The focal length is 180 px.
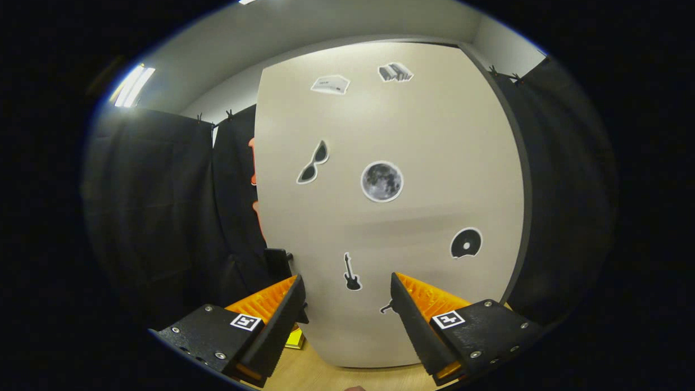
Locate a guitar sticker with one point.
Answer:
(349, 277)

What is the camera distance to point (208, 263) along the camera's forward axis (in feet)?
1.829

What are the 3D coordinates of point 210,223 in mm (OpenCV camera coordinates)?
(-602, 137, 640)

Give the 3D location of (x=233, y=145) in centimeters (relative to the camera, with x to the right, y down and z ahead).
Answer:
(-55.7, -28.4, 74.8)

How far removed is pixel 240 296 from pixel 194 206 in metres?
0.483

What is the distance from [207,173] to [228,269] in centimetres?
51.6

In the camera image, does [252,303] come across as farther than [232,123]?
No

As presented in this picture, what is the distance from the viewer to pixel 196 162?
625mm

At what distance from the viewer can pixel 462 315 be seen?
0.063 metres

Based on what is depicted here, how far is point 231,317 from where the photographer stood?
0.064 meters

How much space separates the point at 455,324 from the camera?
0.058 m

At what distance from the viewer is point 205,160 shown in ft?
2.257

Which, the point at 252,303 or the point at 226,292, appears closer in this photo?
the point at 252,303

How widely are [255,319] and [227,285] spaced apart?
0.775 meters

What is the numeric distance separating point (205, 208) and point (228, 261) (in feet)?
0.949

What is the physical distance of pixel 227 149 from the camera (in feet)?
2.452

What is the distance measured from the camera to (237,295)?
57.0cm
